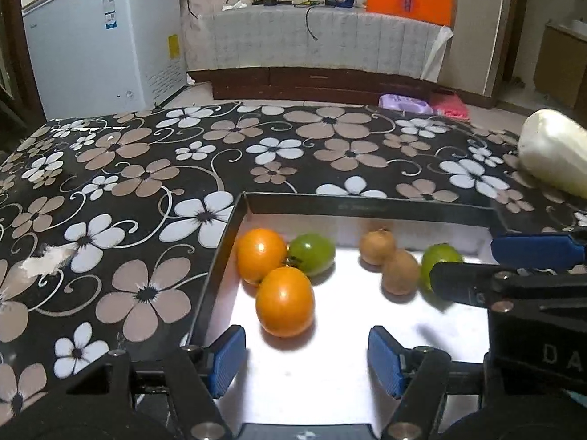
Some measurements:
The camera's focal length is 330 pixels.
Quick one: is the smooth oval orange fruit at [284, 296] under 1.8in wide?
Yep.
